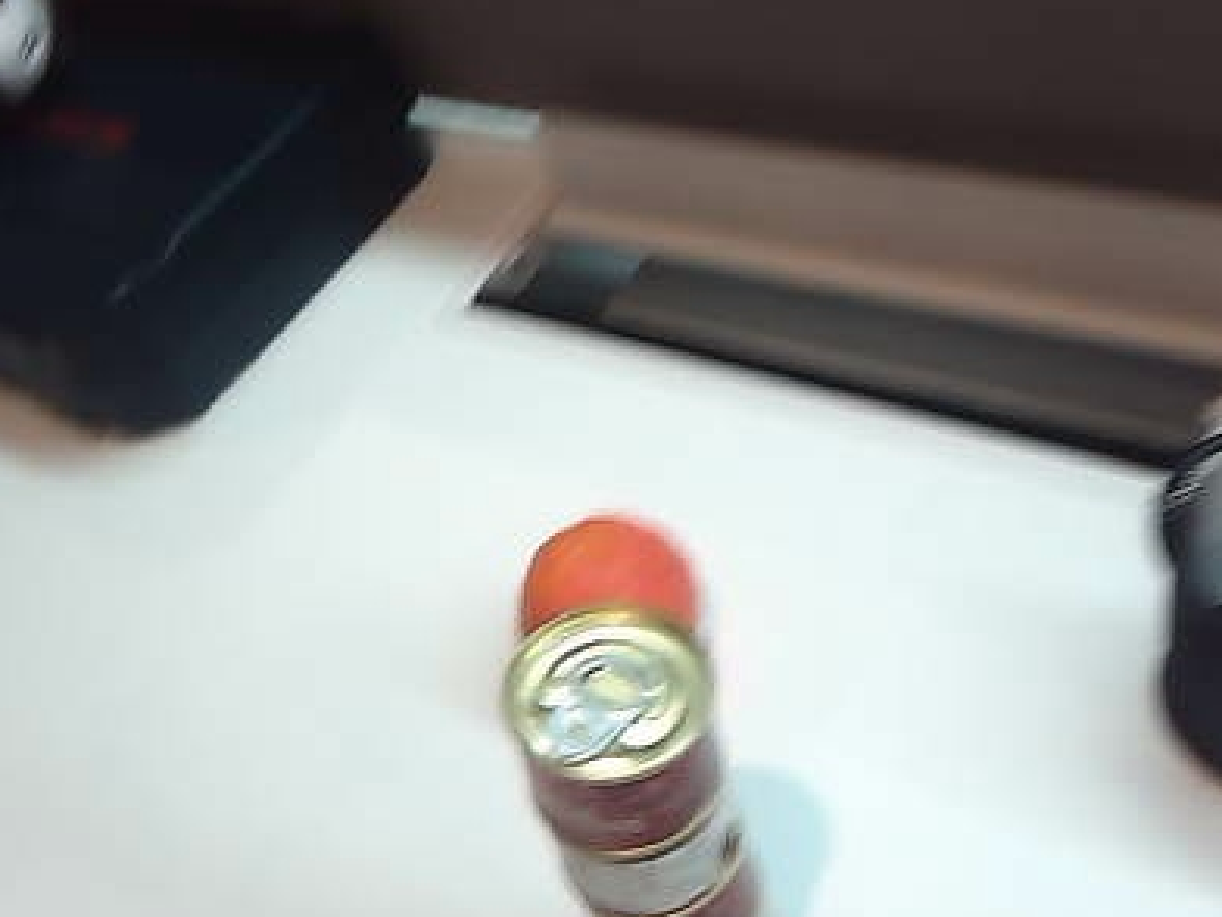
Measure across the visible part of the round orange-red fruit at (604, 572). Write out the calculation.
True size ≈ 6.2 cm
Opposite edges: (527, 574), (689, 571)
Apparent size = √((689 − 527)² + (574 − 571)²) = 162 px
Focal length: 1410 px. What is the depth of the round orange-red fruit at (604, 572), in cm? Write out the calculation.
Distance = focal length × true size ÷ apparent size = 1410 × 6.2 ÷ 162 = 54.0 cm
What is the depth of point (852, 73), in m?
0.668
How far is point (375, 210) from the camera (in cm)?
82.6
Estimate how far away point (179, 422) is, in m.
0.759
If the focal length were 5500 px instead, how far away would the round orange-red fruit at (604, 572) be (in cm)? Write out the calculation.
Distance = focal length × true size ÷ apparent size = 5500 × 6.2 ÷ 162 = 210.5 cm
